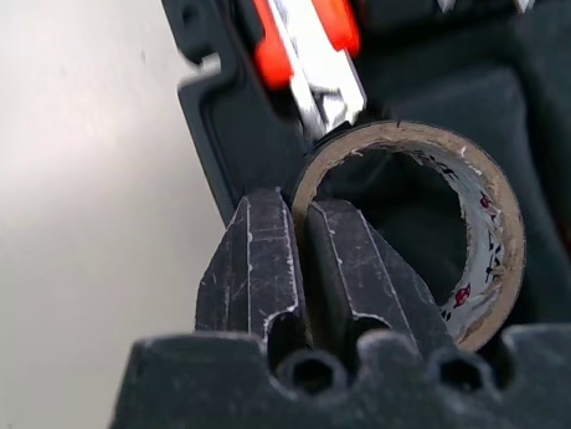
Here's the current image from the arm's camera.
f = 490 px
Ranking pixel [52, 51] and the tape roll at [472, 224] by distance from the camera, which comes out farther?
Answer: pixel [52, 51]
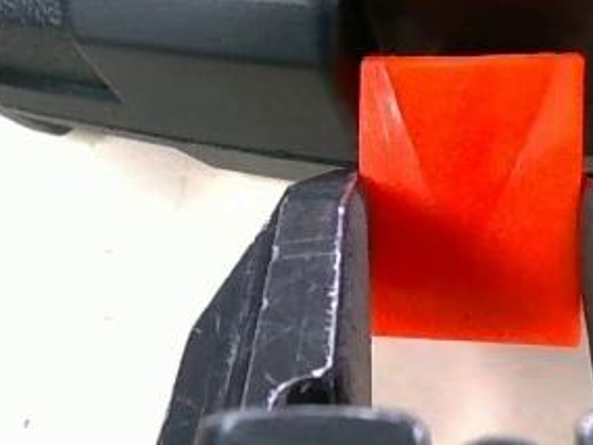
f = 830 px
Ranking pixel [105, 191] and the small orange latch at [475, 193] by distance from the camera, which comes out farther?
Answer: pixel [105, 191]
